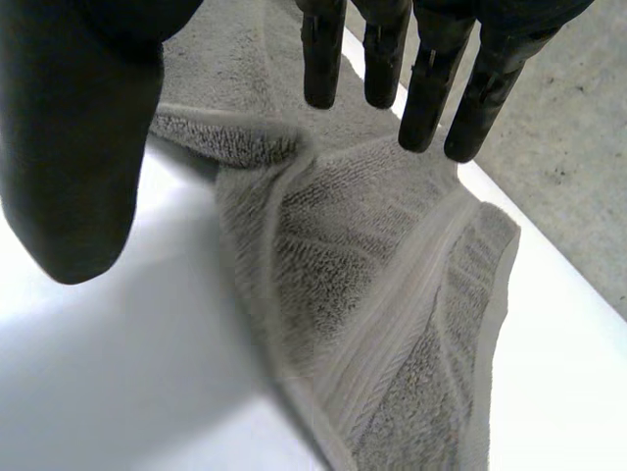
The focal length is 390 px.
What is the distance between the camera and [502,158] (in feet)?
1.995

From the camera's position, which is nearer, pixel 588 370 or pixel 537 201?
pixel 588 370

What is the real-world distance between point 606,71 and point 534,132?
110 mm

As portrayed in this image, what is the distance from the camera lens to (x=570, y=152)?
55.2cm

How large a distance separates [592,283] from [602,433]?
28.0 cm

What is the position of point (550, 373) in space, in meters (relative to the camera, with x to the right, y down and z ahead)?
(0.227, 0.134, 0.362)

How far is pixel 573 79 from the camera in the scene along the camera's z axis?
536mm

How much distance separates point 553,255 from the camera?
0.528 meters

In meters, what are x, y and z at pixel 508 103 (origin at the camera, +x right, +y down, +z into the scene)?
(0.306, -0.198, 0.589)

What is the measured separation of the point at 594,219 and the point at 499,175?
0.144 meters

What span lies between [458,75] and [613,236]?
0.333 metres

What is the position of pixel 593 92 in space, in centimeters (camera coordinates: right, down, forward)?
(38.9, -19.2, 52.5)

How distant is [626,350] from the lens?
46.7cm

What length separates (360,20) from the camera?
2.347ft

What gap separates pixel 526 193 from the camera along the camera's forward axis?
0.596 metres

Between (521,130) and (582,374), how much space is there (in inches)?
14.20

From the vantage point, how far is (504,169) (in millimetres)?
609

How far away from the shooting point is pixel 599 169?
1.759 ft

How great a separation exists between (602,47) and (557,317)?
0.370 meters
